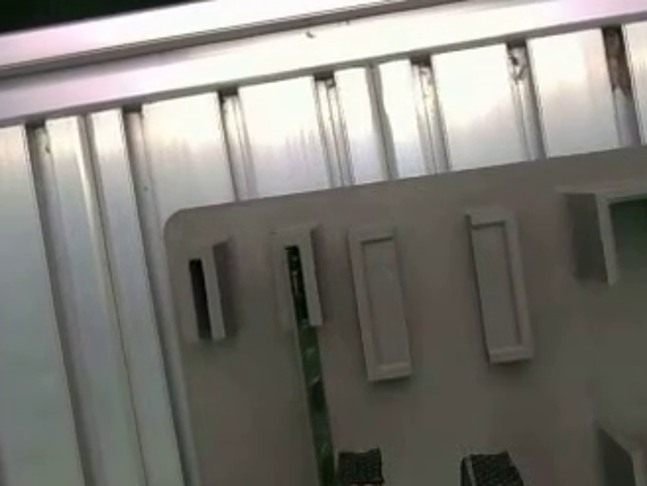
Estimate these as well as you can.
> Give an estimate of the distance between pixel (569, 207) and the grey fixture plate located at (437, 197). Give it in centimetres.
Close to 5.2 centimetres.
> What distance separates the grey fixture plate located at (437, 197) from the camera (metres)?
Depth: 0.306 metres.
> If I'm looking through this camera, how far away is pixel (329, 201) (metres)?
The depth is 0.310 metres.
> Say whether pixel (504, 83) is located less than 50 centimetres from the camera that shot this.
yes
